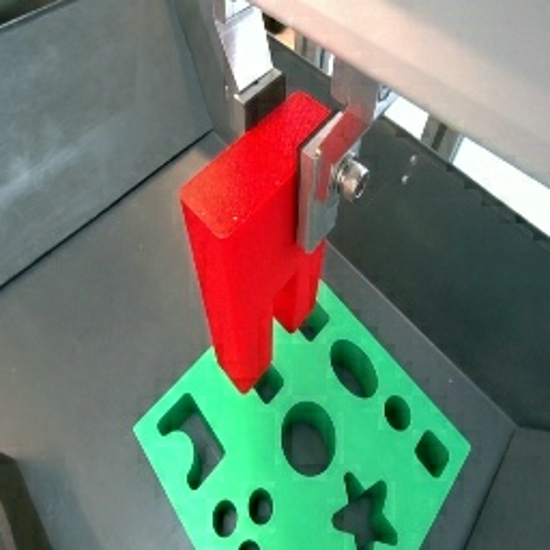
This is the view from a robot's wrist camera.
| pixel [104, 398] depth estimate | 381 mm |
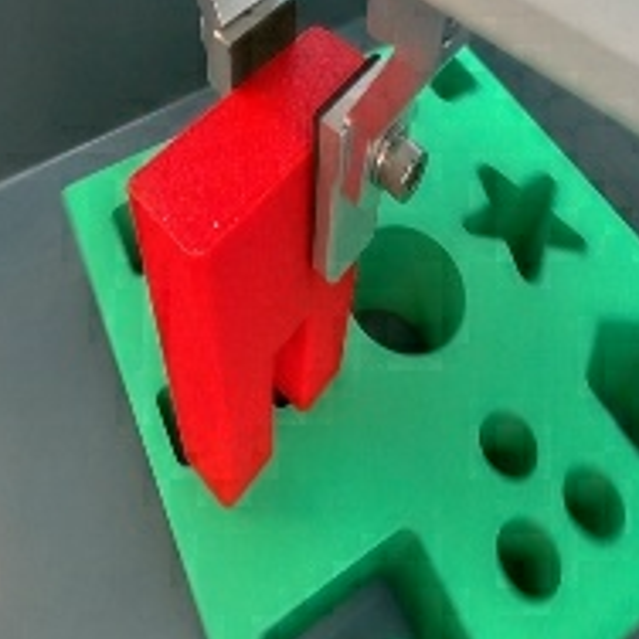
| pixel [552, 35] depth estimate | 69 mm |
